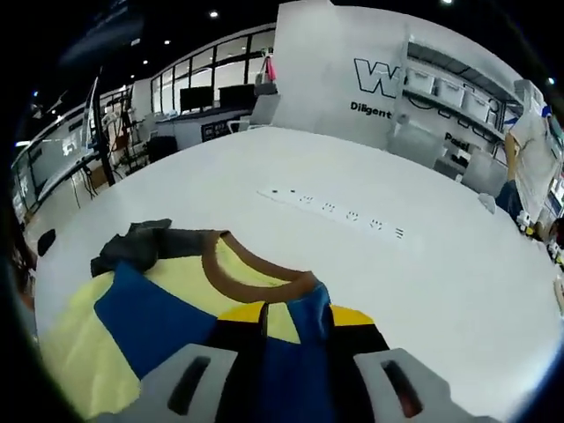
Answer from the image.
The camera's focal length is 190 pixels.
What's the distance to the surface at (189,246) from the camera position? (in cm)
20.9 centimeters
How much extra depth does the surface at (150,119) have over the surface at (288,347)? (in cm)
214.1 centimeters
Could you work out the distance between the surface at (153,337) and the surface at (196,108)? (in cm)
304.3 centimeters
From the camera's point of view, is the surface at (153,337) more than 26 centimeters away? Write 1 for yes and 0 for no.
0
